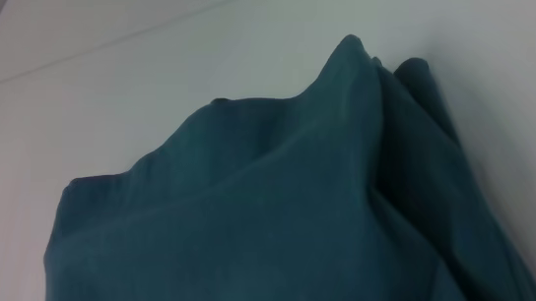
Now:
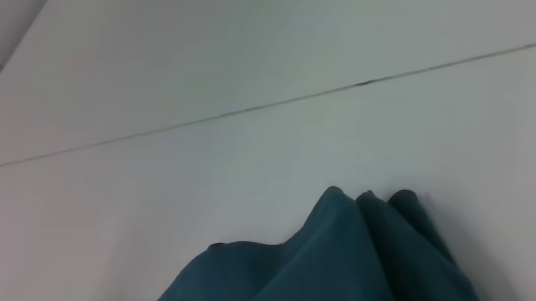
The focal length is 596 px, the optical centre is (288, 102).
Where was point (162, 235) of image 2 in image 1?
[183, 120]
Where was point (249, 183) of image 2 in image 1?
[271, 58]
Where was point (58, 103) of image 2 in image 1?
[72, 9]
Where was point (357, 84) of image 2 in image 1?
out of view
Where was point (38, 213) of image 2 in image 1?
[60, 115]
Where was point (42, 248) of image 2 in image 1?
[65, 147]
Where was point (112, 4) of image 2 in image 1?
out of view
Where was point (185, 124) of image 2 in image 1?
[201, 10]
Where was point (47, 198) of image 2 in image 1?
[67, 100]
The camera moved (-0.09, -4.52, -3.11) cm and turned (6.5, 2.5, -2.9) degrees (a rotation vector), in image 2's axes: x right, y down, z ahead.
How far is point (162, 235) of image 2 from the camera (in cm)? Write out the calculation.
Match in image 1: (183, 120)
Lens distortion: small
With the camera's turn undone = (183, 120) rotated by (-6.5, -2.5, 2.9) degrees = (152, 183)
Disparity in y = 183 - 235 = -52 px
Pixels from centre = 183 - 102 = 81 px
Depth = (focal length * move down - pixels from centre * move ahead) / disparity = (596 * (-4.52) - 81 * (-3.11)) / (-52) = (-2693.92 - (-251.91)) / (-52) = -2442.01 / (-52) = 47.0 cm
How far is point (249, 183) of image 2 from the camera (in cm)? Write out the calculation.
Match in image 1: (271, 58)
Lens distortion: small
With the camera's turn undone = (271, 58) rotated by (-6.5, -2.5, 2.9) degrees = (246, 124)
Disparity in y = 124 - 183 = -59 px
Pixels from centre = 124 - 102 = 22 px
Depth = (focal length * move down - pixels from centre * move ahead) / disparity = (596 * (-4.52) - 22 * (-3.11)) / (-59) = (-2693.92 - (-68.42)) / (-59) = -2625.5 / (-59) = 44.5 cm
